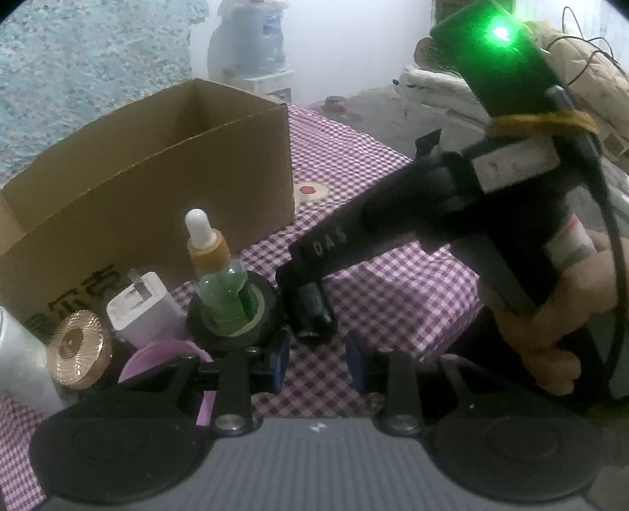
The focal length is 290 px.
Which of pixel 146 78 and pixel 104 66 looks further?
pixel 146 78

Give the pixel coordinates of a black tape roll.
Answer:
[267, 328]

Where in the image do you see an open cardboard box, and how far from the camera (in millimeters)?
[165,165], 158 millimeters

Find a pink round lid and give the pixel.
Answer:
(157, 356)

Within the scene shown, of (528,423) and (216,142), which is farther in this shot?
(216,142)

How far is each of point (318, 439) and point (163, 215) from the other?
0.586ft

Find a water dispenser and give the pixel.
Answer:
(252, 43)

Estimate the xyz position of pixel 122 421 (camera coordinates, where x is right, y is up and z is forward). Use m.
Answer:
(-0.046, -0.036, 0.052)

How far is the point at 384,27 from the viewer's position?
1.59 metres

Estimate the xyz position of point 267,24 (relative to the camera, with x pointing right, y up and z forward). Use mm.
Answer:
(-224, 1157, 1003)

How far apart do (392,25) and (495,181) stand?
8.139ft

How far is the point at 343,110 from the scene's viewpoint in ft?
5.50

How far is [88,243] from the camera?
151 mm

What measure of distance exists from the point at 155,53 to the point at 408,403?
5.183ft

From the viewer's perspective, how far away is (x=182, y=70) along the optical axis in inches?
42.95

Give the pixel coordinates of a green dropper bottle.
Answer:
(220, 283)

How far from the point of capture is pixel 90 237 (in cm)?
15.0

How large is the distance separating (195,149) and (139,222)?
6.1cm

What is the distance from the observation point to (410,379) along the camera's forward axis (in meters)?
0.08

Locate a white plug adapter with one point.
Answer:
[144, 309]

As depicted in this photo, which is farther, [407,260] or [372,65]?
[372,65]

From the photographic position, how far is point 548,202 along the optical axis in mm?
81

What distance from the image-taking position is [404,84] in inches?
23.23
